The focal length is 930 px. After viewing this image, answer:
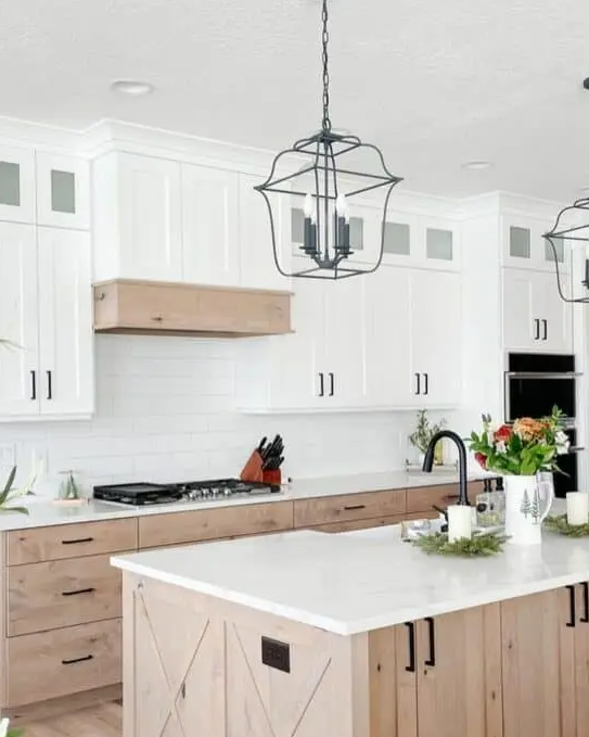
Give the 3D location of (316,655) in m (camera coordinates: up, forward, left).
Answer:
(-0.70, 2.25, -0.05)

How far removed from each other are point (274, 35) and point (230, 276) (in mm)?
1695

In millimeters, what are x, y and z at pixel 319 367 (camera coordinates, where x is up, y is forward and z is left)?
(4, 5392, -144)

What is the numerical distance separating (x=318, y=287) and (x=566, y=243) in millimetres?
1960

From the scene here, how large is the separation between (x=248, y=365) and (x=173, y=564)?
2.66m

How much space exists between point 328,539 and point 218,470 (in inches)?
84.5

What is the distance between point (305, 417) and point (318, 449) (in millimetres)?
227

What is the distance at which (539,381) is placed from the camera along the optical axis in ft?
20.2

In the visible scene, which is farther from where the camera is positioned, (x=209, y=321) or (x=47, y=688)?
(x=209, y=321)

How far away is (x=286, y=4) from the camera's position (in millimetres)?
3062

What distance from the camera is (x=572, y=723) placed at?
2.94 meters

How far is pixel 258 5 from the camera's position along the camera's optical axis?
307 cm

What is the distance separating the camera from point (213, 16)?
10.3ft

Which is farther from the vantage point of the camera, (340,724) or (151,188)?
(151,188)

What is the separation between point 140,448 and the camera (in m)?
5.04

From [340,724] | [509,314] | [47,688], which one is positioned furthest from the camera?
[509,314]

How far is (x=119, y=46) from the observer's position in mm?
3389

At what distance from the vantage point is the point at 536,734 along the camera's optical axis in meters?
2.82

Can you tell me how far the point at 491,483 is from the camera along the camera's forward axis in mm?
4112

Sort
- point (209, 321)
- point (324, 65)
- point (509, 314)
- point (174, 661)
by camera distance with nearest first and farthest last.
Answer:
point (174, 661) < point (324, 65) < point (209, 321) < point (509, 314)

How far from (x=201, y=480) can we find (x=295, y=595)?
293 centimetres

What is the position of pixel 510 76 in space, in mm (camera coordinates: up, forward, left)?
(1149, 3785, -854)
